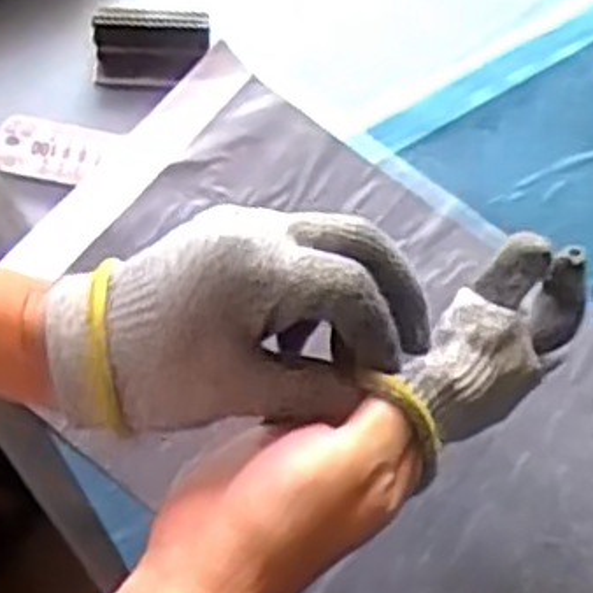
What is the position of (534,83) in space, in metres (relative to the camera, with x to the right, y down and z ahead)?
(0.145, -0.130, 0.701)

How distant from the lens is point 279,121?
2.257ft

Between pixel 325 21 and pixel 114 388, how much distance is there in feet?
2.246

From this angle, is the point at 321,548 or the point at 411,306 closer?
the point at 321,548

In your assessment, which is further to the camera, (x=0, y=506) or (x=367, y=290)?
(x=0, y=506)

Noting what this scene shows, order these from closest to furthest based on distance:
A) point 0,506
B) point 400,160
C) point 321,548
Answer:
point 321,548, point 400,160, point 0,506

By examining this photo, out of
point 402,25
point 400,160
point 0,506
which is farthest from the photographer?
point 0,506

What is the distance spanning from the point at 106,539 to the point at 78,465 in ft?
0.137

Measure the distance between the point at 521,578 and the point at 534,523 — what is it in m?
0.030

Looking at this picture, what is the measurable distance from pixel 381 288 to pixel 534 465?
241mm

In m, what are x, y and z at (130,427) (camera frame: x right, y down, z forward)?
(-0.061, 0.048, 0.408)

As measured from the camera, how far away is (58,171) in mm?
677

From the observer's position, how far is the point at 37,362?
15.80 inches

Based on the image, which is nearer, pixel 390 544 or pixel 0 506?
pixel 390 544

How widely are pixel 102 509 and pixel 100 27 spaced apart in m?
0.304

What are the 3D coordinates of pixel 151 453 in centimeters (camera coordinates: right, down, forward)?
(-7.7, 8.4, 59.4)

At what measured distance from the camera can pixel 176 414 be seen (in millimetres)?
401

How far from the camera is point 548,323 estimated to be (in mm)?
480

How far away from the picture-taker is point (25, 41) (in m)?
0.728

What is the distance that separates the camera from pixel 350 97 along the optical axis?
1047 mm

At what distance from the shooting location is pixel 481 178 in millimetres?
674

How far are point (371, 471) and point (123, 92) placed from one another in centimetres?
39.0

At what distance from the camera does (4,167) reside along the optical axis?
26.72 inches
